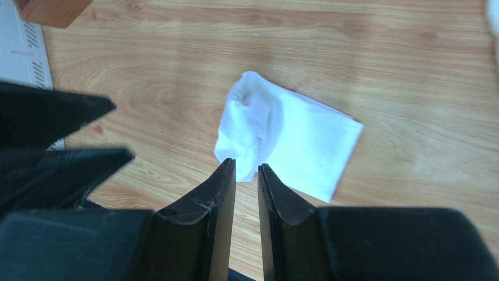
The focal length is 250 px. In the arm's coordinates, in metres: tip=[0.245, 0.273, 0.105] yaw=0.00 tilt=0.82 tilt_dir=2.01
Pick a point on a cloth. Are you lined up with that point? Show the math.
Cloth: pixel (283, 131)
Going straight down, the gripper lands at: (287, 144)
Offset right in the picture ≈ -0.004 m
Offset up in the picture ≈ 0.011 m
Picture right, in the arm's axes = (cos(yaw), sin(yaw)) = (cos(0.00), sin(0.00)) = (1.000, 0.000)
Picture up, in the arm's axes = (-sin(yaw), cos(yaw)) = (0.000, 1.000)
Move = offset right · picture right + offset up · picture up = -0.004 · (1.000, 0.000) + 0.011 · (0.000, 1.000) = (-0.004, 0.011) m
Target = tip + move = (0.245, 0.273) + (-0.004, 0.011) = (0.241, 0.284) m
Length of the move = √((-0.004)² + 0.011²) = 0.012 m
Lined up (within 0.02 m)? 0.012 < 0.02, so yes
